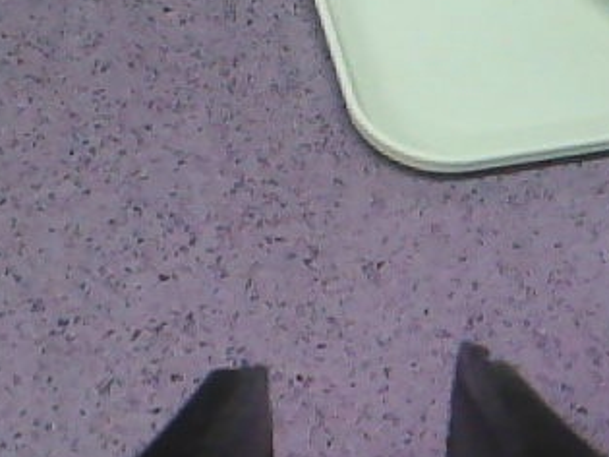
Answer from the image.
Q: Depth of point [223, 59] from the viewer?
A: 34.4 centimetres
Q: what depth is point [522, 35] at
A: 35.1 centimetres
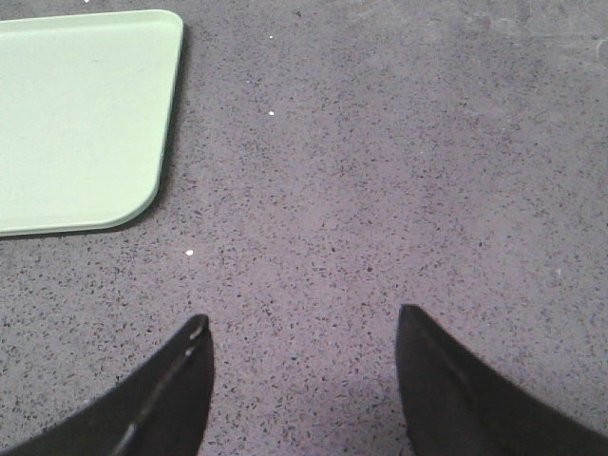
Q: Depth of point [543, 110] from the viewer?
A: 37.5 centimetres
Q: what depth is point [400, 218] at
A: 31.8 centimetres
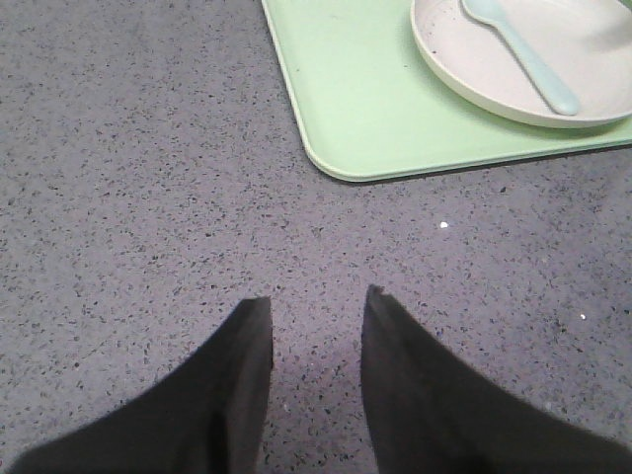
Q: Depth of point [229, 64] from the viewer?
A: 36.9 centimetres
Q: what depth is point [289, 323] at
A: 25.8 centimetres
